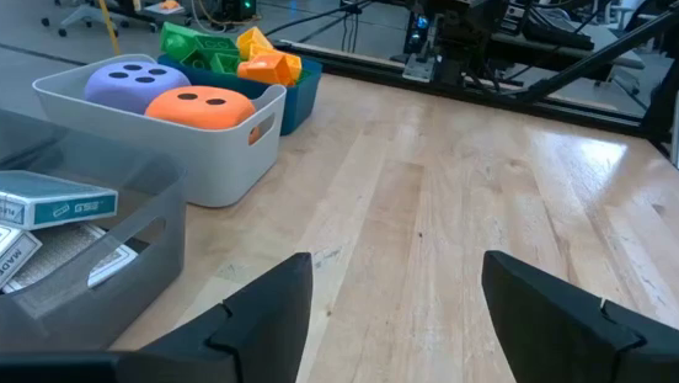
Query: depth of the spot at pixel (57, 261)
Give it in centimetres.
Result: 27.3 cm
Query: depth from camera for the spot at pixel (166, 341)
Give it in centimetres.
Result: 6.1 cm
Query: I'd like the distance from the camera to the spot at pixel (57, 329). Give it in centimetres.
Result: 20.9 cm
Query: Which is farther out, the spot at pixel (102, 91) or the spot at pixel (540, 374)?
Result: the spot at pixel (102, 91)
Query: Need depth of the spot at pixel (75, 229) from the camera. Give it in centimetres.
Result: 29.1 cm
